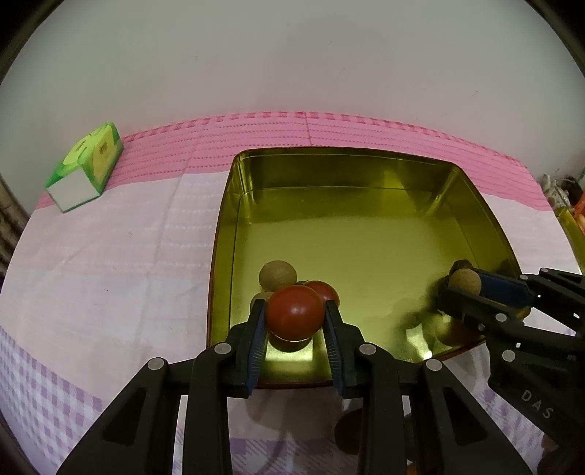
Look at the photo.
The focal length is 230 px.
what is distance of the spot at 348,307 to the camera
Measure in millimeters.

157 mm, roughly.

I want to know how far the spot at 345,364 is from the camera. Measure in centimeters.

It's roughly 7.4 cm from the lens.

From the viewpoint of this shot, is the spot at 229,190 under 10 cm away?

no

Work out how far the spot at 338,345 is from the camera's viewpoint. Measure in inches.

Approximately 3.3 in.

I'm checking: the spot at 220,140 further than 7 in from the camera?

yes

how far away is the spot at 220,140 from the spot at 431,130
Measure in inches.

Best guess: 14.6 in.

